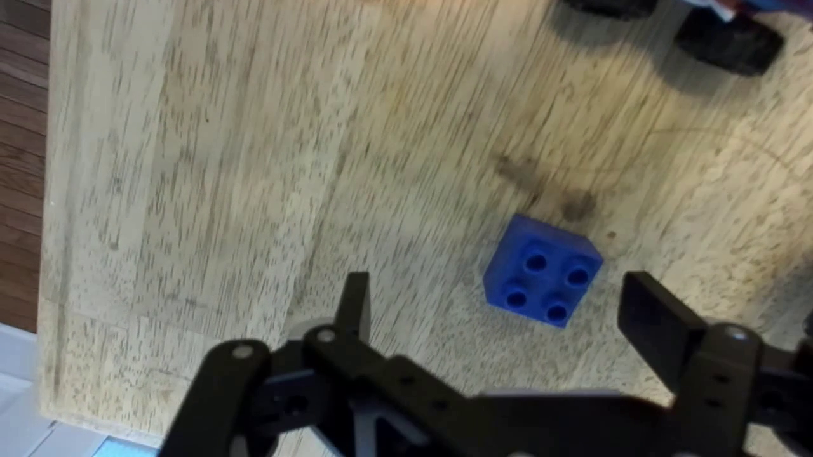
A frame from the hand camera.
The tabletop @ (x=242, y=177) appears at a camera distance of 0.18 m.
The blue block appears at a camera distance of 0.16 m.
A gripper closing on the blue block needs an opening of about 0.04 m.
